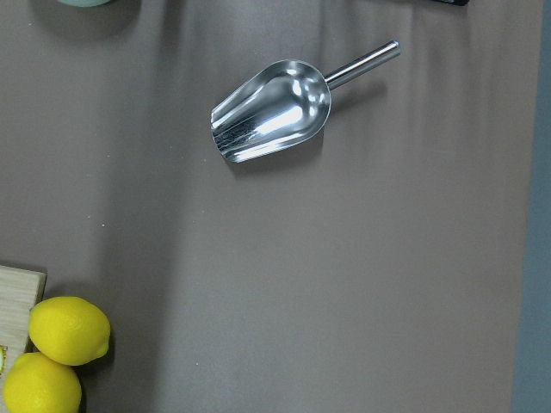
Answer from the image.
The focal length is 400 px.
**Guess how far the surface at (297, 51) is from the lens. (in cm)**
Close to 50.2 cm.

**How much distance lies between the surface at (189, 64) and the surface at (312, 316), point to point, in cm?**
Just about 34.3 cm.

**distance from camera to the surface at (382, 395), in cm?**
The camera is 48.1 cm from the surface at (382, 395).

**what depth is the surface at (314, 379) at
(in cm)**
It's roughly 47.7 cm from the lens.

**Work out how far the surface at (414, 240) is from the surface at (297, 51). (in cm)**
Straight line: 27.9 cm.

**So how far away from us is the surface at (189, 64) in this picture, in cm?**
49.2 cm or so.

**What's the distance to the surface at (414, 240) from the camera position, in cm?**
Its depth is about 49.6 cm.

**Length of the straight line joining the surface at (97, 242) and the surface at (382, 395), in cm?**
approx 38.8 cm

